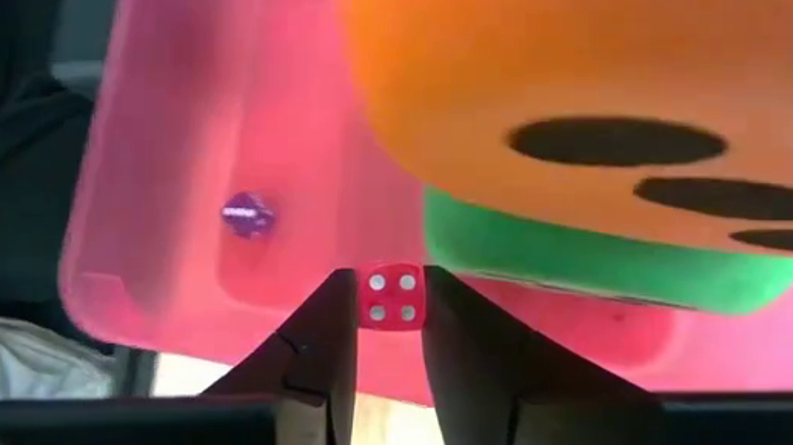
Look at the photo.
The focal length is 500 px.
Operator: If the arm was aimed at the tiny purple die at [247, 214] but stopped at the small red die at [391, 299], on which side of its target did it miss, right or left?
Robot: right
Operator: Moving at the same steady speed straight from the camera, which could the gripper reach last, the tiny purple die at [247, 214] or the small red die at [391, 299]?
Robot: the tiny purple die
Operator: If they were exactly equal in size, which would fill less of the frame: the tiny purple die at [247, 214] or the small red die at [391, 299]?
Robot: the tiny purple die
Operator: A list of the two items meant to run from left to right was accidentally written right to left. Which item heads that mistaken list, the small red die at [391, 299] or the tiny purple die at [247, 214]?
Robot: the small red die
